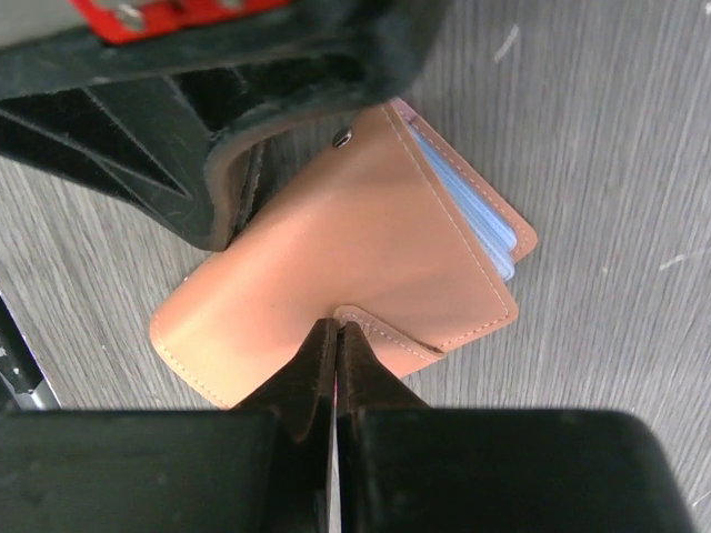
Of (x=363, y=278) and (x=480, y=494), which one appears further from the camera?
(x=363, y=278)

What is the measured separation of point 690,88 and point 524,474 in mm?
147

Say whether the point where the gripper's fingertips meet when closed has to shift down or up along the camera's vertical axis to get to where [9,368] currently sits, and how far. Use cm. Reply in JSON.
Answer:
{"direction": "down", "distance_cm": 2.2}

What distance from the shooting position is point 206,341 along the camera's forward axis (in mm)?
148

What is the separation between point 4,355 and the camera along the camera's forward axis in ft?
0.615

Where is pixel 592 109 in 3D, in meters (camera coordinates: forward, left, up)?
(0.139, -0.068, 0.045)

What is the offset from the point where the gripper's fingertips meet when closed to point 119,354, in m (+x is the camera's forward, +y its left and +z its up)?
(0.039, 0.087, -0.015)

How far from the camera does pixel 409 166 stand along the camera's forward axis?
131 mm

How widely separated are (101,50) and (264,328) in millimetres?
115

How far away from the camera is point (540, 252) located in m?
0.163

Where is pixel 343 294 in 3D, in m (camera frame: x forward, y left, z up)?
(0.147, 0.004, -0.009)

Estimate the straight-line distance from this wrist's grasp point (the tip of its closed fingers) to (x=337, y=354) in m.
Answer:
0.031

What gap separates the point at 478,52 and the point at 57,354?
18.8cm

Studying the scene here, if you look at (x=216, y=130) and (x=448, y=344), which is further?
(x=448, y=344)

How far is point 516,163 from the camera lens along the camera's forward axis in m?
0.147

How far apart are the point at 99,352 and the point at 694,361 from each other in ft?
0.768

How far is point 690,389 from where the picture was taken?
0.196 meters

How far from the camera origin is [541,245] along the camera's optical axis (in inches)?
6.38

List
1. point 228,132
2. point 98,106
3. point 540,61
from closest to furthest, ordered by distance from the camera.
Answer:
1. point 228,132
2. point 98,106
3. point 540,61

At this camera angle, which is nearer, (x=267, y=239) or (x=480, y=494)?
(x=480, y=494)

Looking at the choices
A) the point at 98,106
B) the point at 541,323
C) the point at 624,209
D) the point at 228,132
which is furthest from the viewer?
the point at 541,323

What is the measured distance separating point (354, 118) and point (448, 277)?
5.4 cm

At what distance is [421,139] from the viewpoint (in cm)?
13.7

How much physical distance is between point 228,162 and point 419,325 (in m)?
0.094

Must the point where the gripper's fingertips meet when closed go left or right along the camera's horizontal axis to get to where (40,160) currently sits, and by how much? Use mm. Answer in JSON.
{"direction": "left", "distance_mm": 65}

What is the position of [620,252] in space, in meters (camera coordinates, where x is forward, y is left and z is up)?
(0.163, -0.089, 0.005)

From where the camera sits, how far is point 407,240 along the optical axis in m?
0.141
